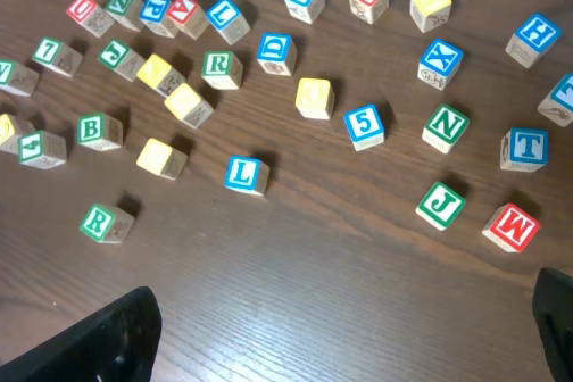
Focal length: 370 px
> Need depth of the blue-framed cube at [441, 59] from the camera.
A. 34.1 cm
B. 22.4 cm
A
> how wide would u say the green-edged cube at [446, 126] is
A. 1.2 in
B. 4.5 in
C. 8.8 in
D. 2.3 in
A
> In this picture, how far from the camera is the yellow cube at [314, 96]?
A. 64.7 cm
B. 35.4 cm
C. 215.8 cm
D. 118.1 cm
B
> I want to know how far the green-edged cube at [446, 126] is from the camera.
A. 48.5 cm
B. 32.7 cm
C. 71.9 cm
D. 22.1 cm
B
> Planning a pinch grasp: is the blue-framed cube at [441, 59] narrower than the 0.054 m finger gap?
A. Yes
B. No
A
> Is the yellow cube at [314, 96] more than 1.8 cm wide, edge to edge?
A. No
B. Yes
B
